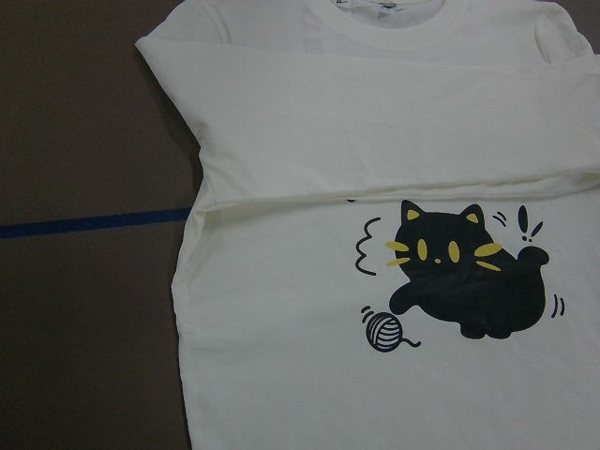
### How far does the camera sit from point (133, 83) (cm)? Just the number.
37.5

### What is the Euclidean distance between point (417, 48) and point (399, 180) (cm)? Just the number.
15.9

### What's the z-distance of point (120, 56) from the camera (cm)? Just the number.
38.1

### Can you measure point (133, 83) to point (245, 157) (cm)? Just the number.
11.6

### Estimate the camera's range to point (120, 382). (Unit: cm) Just the number.
30.4

### How far from the camera would you say point (123, 193) is (cm)? Just the number.
34.5

